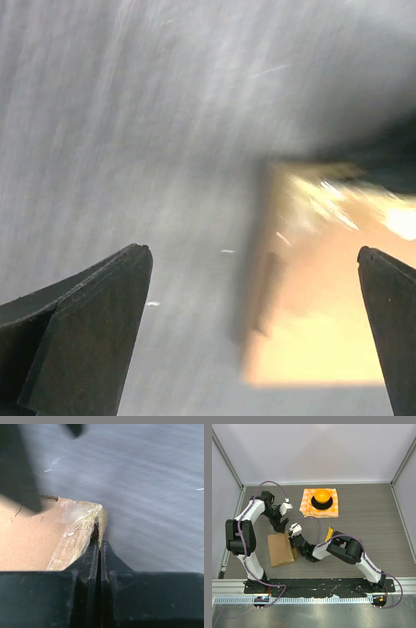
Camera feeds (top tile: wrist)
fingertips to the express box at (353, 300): 0.123 meters.
